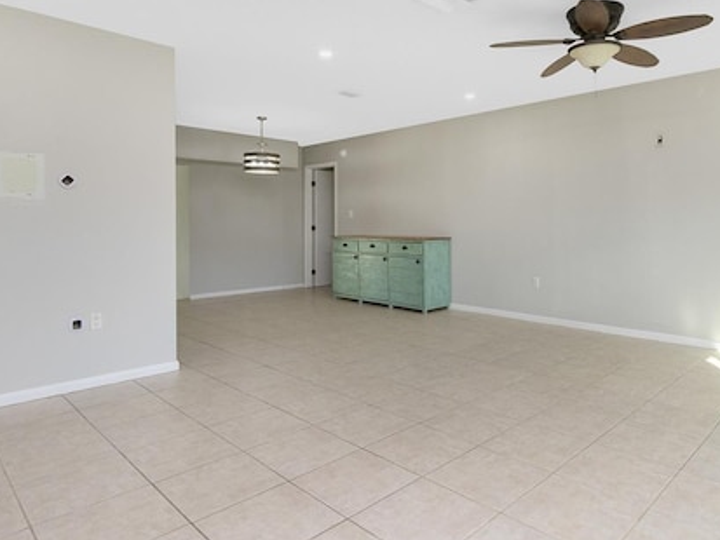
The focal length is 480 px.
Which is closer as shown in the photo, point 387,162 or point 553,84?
point 553,84

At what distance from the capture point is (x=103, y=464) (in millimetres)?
2752

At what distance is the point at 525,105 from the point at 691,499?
4.63 metres

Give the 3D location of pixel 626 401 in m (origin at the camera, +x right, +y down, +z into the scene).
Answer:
(1.81, 0.89, 3.06)

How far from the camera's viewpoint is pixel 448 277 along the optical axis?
261 inches

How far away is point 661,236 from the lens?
14.3 ft

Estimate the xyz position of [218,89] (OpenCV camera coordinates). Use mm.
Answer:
(-1491, -1982, 5368)

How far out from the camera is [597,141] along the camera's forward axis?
478cm

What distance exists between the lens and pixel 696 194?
4067mm

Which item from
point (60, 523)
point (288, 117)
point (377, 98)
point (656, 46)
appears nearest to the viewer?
point (60, 523)

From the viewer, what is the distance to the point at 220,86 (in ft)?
17.2

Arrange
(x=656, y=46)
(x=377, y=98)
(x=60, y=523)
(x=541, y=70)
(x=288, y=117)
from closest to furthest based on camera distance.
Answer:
1. (x=60, y=523)
2. (x=656, y=46)
3. (x=541, y=70)
4. (x=377, y=98)
5. (x=288, y=117)

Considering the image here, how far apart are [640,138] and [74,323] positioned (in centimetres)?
520

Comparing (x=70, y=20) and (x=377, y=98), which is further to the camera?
(x=377, y=98)

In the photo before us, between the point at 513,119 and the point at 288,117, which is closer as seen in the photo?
the point at 513,119

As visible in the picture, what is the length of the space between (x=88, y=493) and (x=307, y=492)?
99 cm

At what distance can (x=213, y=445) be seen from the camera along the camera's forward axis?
287cm

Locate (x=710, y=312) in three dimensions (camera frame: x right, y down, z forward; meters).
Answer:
(3.30, 0.41, 4.09)

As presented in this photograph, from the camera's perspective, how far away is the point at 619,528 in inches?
72.8

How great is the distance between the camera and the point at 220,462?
2.66 metres

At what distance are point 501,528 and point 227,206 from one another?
7238 millimetres

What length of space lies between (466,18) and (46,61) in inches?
116

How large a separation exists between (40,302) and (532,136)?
4.91 meters
